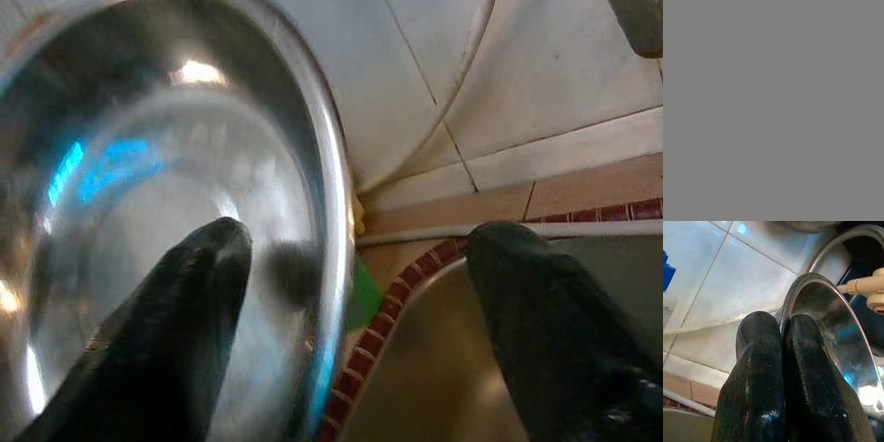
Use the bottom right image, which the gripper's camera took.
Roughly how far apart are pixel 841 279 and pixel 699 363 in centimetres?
32.7

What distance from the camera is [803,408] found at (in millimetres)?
62

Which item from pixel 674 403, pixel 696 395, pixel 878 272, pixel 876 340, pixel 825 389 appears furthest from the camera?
pixel 876 340

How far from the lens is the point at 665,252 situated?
23.5 centimetres

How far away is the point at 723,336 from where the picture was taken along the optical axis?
463 mm

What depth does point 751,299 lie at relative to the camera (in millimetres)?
459

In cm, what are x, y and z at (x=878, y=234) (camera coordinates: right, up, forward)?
(14.7, 13.6, 34.9)

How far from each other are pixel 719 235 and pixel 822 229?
167 millimetres

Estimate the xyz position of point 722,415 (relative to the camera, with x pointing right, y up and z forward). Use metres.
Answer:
(-0.012, -0.020, 0.060)

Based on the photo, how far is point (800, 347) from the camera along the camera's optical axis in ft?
0.25

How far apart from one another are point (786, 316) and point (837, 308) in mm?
112

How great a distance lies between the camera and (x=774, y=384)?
2.47 inches

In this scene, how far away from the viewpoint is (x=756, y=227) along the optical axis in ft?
1.38

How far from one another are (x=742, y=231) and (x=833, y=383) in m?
0.40

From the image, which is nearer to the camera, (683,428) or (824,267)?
(683,428)

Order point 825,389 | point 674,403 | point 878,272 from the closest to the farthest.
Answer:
point 825,389
point 878,272
point 674,403

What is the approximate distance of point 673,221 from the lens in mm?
366

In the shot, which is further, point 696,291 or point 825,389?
point 696,291

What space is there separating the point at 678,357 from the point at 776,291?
218mm

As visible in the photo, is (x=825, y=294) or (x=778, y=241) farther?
(x=778, y=241)

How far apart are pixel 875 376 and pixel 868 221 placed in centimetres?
26.2

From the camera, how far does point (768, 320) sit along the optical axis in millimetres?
97

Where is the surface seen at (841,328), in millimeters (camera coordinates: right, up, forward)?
(59, 3, 220)
